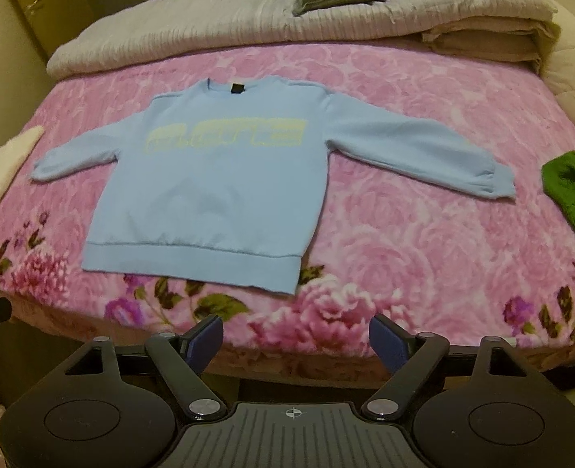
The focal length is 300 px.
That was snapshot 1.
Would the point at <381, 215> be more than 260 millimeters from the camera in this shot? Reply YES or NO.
YES

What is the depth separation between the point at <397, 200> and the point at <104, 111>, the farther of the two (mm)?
Measured from the camera, the point at <104, 111> sits behind the point at <397, 200> by 283 millimeters.

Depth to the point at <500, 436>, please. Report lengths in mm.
Seen from the camera, the point at <500, 436> lies at a depth of 40 millimeters.

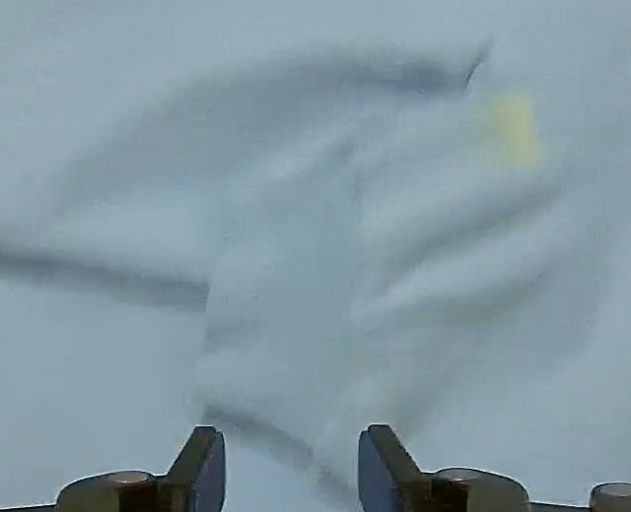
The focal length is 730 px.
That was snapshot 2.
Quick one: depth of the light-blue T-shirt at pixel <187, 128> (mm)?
The distance from the camera to the light-blue T-shirt at pixel <187, 128> is 301 millimeters.

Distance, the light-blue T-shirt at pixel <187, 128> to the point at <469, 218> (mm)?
Straight-line distance, the light-blue T-shirt at pixel <187, 128> to the point at <469, 218>: 121 millimeters.

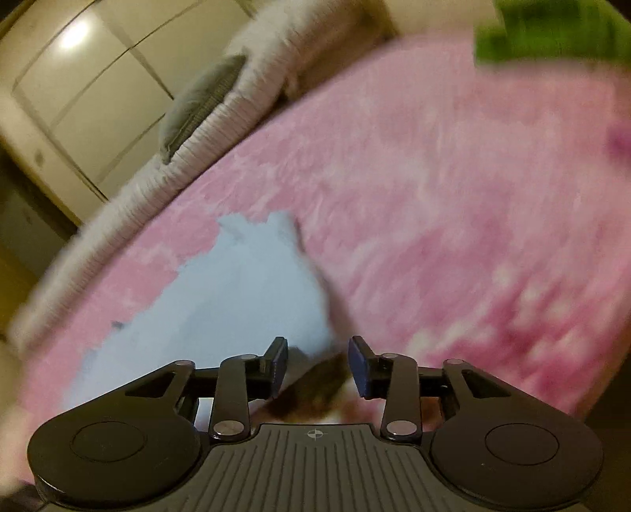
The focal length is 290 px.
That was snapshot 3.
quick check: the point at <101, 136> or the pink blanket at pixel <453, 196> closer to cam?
Weighing the point at <101, 136> against the pink blanket at pixel <453, 196> for camera distance, the nearer is the pink blanket at pixel <453, 196>.

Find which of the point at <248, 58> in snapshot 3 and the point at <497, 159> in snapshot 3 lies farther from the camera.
Comparing the point at <497, 159> in snapshot 3 and the point at <248, 58> in snapshot 3, the more distant object is the point at <248, 58> in snapshot 3.

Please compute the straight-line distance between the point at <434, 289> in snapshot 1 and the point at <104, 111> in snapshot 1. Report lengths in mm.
The Euclidean distance from the point at <434, 289> in snapshot 1 to the point at <104, 111> in snapshot 1 measures 973 millimeters.

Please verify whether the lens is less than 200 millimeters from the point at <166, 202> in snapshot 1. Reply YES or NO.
NO

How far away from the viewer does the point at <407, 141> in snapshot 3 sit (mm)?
The point at <407, 141> in snapshot 3 sits 323 millimeters from the camera.

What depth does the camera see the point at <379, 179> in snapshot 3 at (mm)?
By my estimate, the point at <379, 179> in snapshot 3 is 306 millimeters from the camera.

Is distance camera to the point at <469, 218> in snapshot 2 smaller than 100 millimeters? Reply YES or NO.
NO

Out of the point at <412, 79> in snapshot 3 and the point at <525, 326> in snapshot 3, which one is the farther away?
Measured from the camera, the farther of the point at <412, 79> in snapshot 3 and the point at <525, 326> in snapshot 3 is the point at <412, 79> in snapshot 3.

